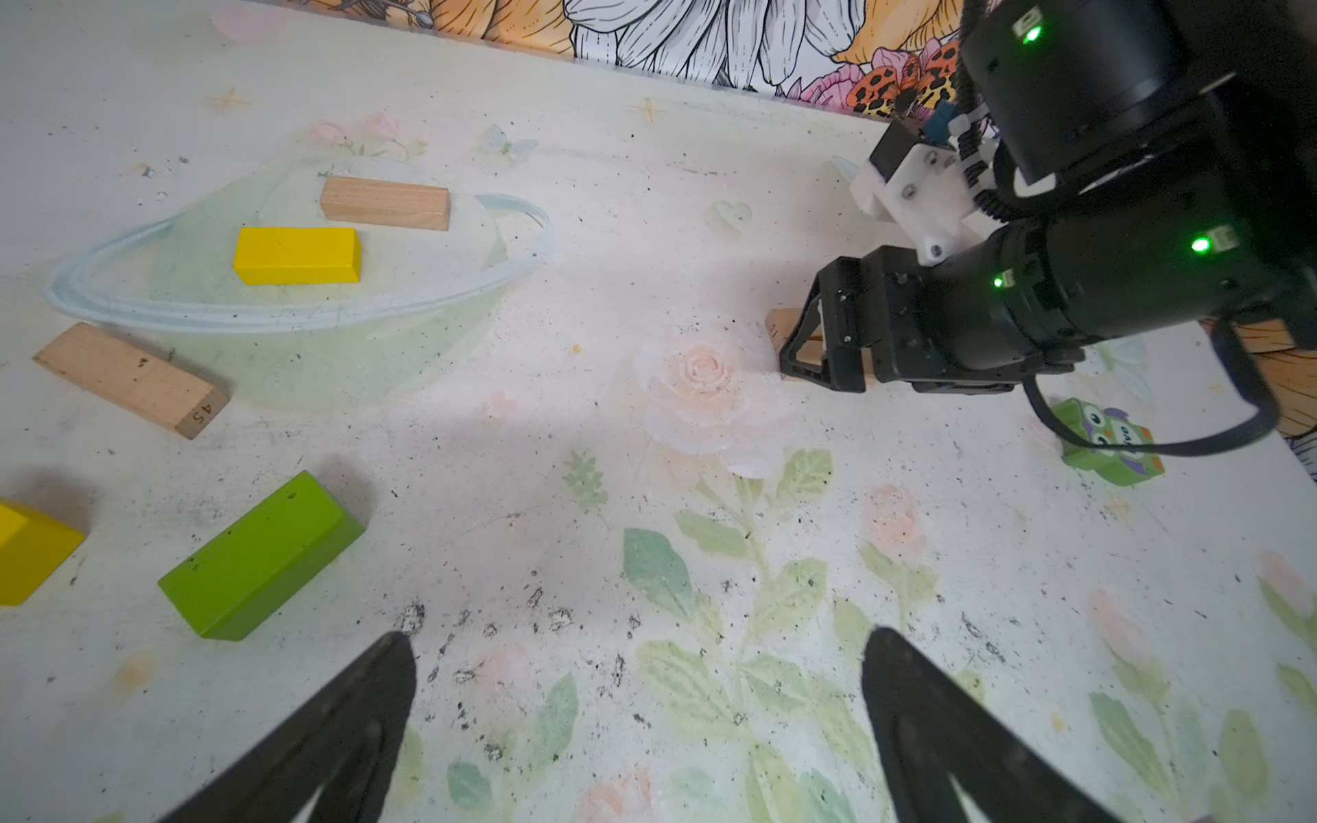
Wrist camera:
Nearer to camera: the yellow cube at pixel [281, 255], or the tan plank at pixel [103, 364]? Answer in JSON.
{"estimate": "tan plank"}
